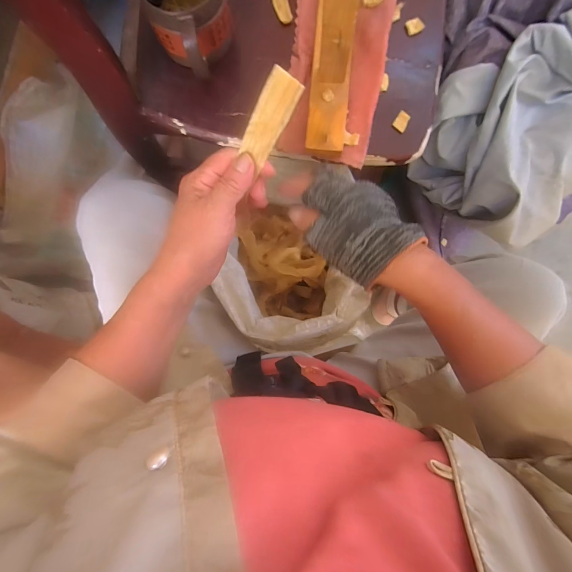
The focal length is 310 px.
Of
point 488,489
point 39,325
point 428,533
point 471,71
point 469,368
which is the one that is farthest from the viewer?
point 39,325

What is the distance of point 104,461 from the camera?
0.161 meters

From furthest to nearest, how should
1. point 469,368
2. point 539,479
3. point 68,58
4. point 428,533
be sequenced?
point 68,58, point 469,368, point 539,479, point 428,533

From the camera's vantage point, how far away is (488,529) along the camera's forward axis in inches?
6.28

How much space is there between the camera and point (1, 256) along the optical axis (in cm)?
68.5

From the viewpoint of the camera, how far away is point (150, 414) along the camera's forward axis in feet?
0.626

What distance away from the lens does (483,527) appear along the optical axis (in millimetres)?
160

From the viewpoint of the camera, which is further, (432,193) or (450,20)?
(432,193)

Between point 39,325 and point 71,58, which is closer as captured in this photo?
point 71,58

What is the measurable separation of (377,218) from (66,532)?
252mm

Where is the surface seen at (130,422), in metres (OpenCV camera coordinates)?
(-0.093, 0.081, 0.188)

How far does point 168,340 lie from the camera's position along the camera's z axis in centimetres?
28.3

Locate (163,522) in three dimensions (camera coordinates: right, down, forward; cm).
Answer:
(-5.3, 10.2, 13.6)

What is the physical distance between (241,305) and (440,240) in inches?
23.81

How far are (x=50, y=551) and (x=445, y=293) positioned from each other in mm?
272

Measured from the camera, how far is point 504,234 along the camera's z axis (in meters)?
0.545

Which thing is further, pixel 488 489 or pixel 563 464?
pixel 563 464

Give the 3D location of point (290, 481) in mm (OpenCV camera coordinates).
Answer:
(2, 112, 181)

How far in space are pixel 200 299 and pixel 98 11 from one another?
33.66 inches

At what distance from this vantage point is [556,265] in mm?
1116

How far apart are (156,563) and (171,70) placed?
480 millimetres

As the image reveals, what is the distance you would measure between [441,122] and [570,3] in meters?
0.228

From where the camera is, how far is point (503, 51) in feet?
1.566
